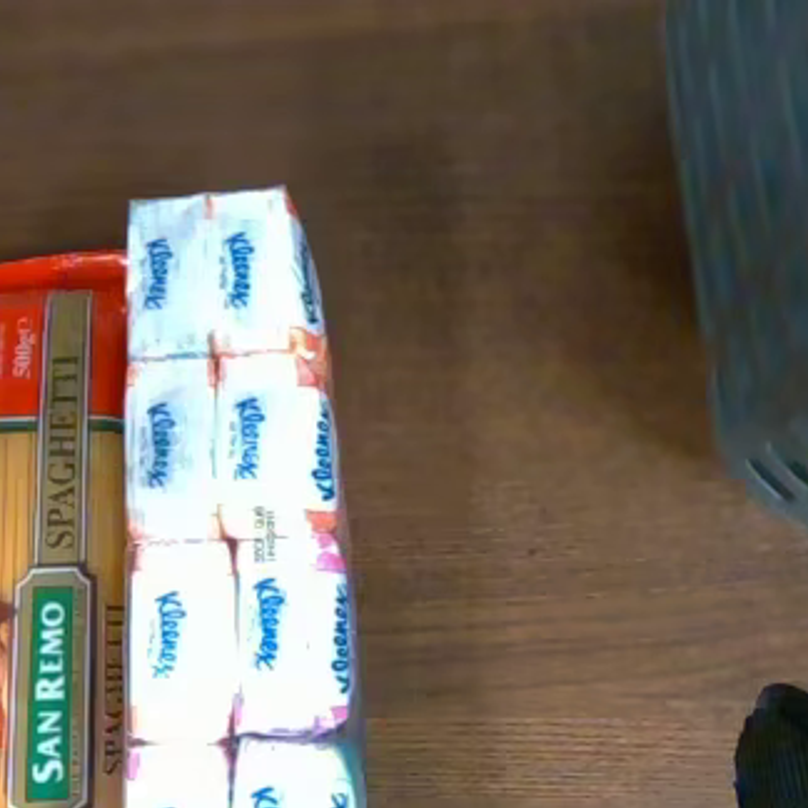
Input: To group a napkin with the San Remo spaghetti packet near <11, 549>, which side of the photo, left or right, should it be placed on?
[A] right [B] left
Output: B
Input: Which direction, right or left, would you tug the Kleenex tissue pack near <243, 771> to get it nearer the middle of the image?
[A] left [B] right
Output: B
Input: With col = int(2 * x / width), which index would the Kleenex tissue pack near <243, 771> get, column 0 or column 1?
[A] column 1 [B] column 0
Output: B
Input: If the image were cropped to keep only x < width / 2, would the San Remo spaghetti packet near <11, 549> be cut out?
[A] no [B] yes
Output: A
